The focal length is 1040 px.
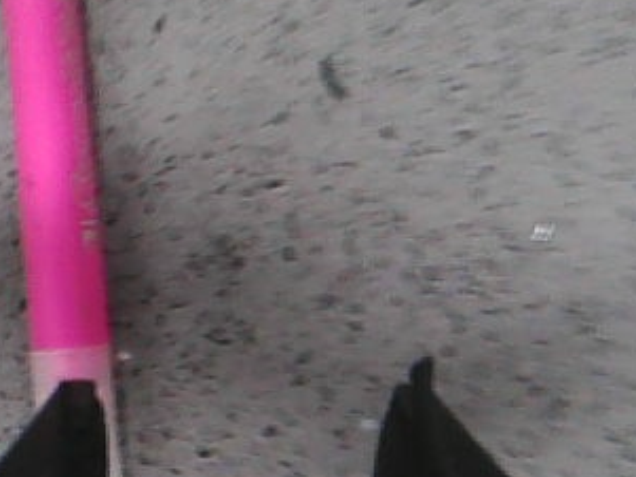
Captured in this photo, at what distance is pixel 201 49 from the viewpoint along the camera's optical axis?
0.725ft

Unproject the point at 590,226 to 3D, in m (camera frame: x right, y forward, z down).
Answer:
(0.058, 0.227, -0.003)

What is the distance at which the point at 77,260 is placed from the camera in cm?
20.1

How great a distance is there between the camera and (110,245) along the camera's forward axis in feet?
0.708

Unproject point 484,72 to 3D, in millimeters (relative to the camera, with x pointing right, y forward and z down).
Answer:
(36, 227, -36)

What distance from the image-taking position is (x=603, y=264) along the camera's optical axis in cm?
22.7

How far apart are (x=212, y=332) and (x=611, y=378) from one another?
0.084 m

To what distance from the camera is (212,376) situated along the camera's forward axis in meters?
0.216

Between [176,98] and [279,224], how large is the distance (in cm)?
3.5

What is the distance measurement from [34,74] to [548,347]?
120 millimetres

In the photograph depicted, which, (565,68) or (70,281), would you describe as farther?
(565,68)

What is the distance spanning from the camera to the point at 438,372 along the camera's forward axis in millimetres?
221

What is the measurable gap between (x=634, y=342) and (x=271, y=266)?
7.8 centimetres

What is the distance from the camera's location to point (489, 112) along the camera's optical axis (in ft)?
0.743

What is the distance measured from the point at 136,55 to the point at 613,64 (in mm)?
104

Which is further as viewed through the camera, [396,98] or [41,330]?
[396,98]

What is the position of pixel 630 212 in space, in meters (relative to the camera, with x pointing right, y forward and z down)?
(0.066, 0.229, -0.006)

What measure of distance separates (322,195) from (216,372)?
4.3 centimetres

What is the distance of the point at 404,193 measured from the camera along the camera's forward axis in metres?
0.223

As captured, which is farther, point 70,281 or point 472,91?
point 472,91

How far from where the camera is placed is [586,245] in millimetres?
227
